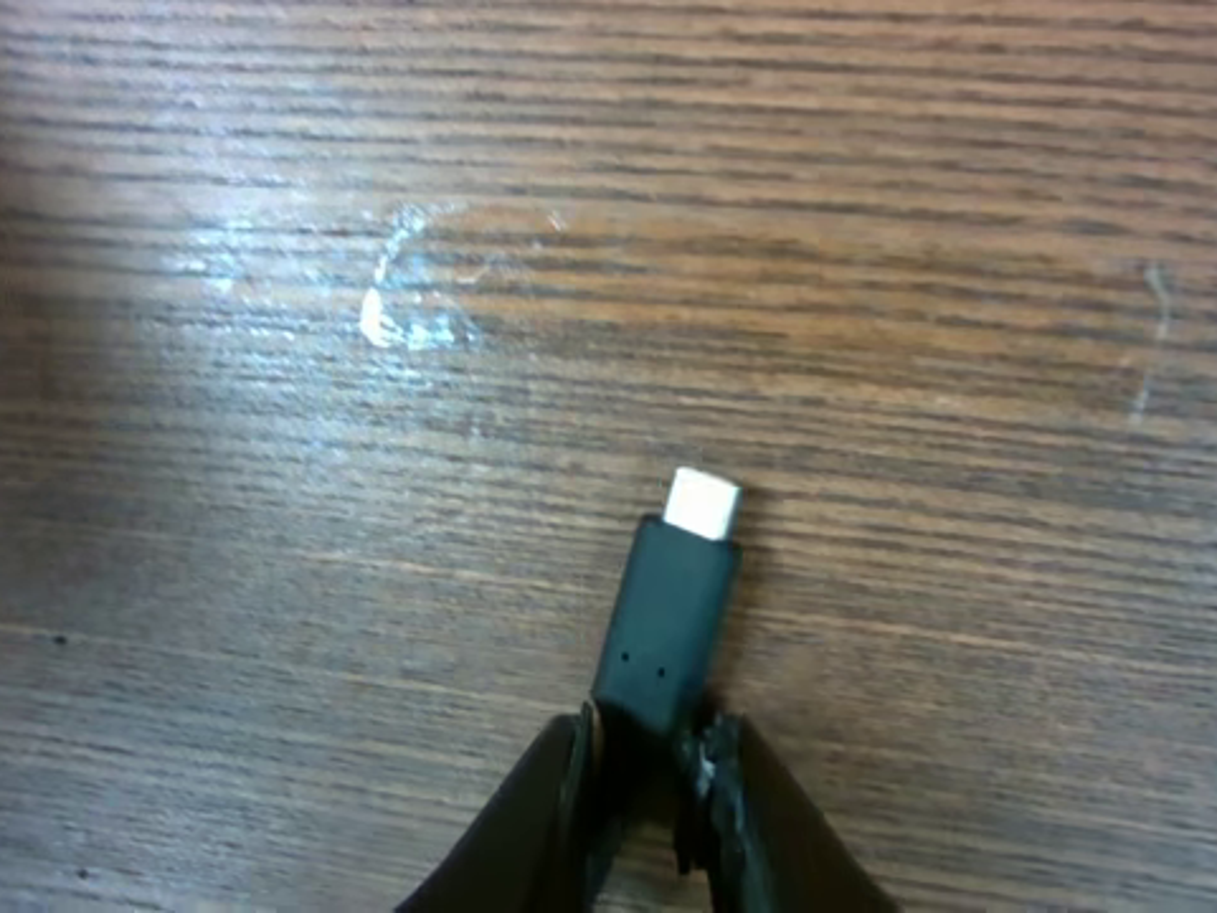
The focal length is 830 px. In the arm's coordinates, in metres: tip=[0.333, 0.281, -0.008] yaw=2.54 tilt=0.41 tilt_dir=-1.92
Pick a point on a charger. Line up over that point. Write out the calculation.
Charger: at (673, 604)
Going straight down, the gripper lands at: (652, 755)
Error right in the picture ≈ 0.003 m
Error up in the picture ≈ 0.018 m
Picture right, in the arm's axes = (cos(yaw), sin(yaw)) = (cos(2.54), sin(2.54)) = (-0.824, 0.566)
Picture up, in the arm's axes = (-sin(yaw), cos(yaw)) = (-0.566, -0.824)
Move = error right · picture right + error up · picture up = 0.003 · (-0.824, 0.566) + 0.018 · (-0.566, -0.824) = (-0.013, -0.013) m
New position = tip + move = (0.333, 0.281) + (-0.013, -0.013) = (0.320, 0.268) m
Length of the move = √((-0.013)² + (-0.013)²) = 0.018 m
Already lined up (within 0.02 m)? 0.018 < 0.02, so yes
